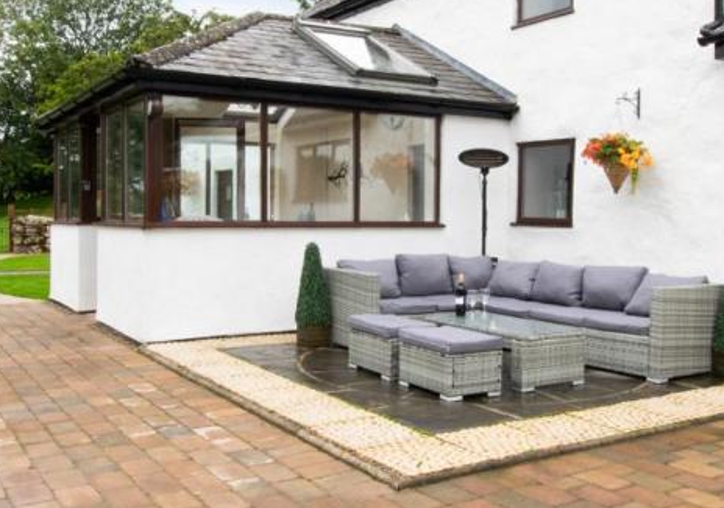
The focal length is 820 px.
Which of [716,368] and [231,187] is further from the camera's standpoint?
[231,187]

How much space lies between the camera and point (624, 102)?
912cm

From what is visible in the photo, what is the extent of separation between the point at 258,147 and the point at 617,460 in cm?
583

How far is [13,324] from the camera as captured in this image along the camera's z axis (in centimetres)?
1094

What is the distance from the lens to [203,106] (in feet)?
30.3

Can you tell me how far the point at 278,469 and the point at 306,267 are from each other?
4.11 metres

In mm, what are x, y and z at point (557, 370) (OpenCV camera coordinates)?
(1636, 952, 6807)

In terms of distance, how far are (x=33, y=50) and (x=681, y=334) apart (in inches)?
1605

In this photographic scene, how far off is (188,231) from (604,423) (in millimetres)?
5170

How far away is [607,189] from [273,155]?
155 inches

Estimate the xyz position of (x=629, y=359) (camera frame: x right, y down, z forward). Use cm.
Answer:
(238, 92, 720)

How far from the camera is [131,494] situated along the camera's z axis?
4566 millimetres

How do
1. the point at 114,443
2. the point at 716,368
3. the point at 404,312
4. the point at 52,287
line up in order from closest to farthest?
the point at 114,443 < the point at 716,368 < the point at 404,312 < the point at 52,287

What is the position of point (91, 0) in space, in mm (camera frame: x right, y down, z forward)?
(-13782, -13101, 42605)

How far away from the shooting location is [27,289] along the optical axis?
15.2 meters

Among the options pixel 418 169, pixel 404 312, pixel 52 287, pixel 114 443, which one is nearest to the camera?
pixel 114 443

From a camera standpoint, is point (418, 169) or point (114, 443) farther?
point (418, 169)

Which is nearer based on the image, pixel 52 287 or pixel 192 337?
pixel 192 337

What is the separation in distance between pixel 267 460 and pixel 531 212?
21.7 feet

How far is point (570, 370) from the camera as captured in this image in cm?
689

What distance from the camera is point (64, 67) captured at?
134 feet

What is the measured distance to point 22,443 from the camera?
18.4 ft

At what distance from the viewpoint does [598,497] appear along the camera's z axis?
433cm
